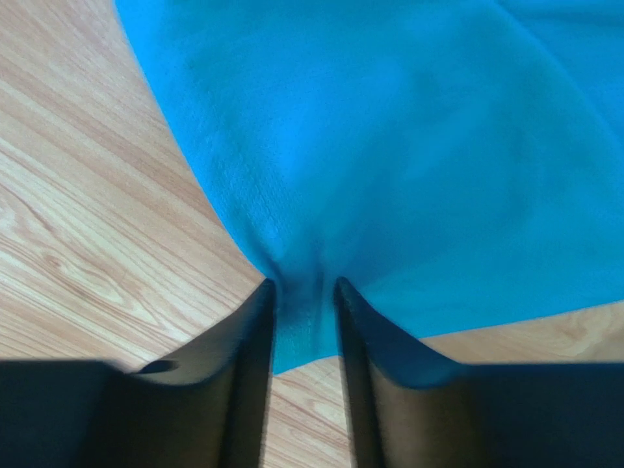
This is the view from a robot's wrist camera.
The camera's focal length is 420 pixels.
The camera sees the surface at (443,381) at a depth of 4 cm.
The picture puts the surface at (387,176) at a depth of 13 cm.
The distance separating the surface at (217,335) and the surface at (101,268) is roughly 8 cm.
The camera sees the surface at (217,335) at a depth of 9 cm.
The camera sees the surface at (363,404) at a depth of 7 cm.
